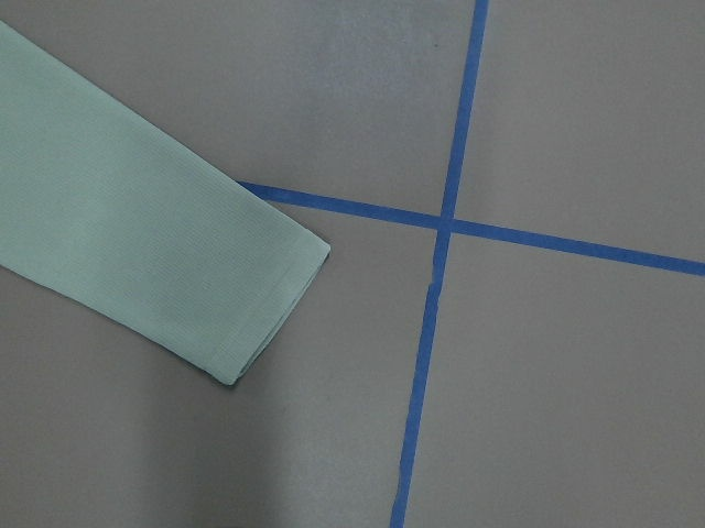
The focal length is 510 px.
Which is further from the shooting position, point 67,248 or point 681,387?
point 681,387

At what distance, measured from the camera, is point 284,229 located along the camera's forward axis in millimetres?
367

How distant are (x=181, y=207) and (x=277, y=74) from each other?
119 millimetres

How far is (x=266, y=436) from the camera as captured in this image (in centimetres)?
36.7

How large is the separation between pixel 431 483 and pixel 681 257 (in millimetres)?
253

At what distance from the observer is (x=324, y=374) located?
370 mm

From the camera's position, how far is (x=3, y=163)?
0.359m

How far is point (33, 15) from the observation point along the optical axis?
364 millimetres

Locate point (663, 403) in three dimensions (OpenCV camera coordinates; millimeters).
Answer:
(234, 106, 383)

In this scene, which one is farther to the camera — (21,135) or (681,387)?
(681,387)

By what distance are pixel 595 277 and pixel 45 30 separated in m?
0.441

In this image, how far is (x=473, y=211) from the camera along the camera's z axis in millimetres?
377

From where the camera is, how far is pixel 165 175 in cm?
36.4

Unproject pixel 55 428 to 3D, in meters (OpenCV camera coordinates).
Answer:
(-0.210, 0.117, 0.357)

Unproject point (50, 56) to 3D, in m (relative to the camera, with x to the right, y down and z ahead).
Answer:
(-0.218, -0.148, 0.363)

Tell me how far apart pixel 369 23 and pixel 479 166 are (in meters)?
0.134

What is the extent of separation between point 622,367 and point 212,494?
0.316 metres

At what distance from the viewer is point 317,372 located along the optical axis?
37.0 cm

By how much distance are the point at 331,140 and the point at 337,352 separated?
6.12 inches

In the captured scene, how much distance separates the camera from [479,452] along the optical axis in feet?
1.228
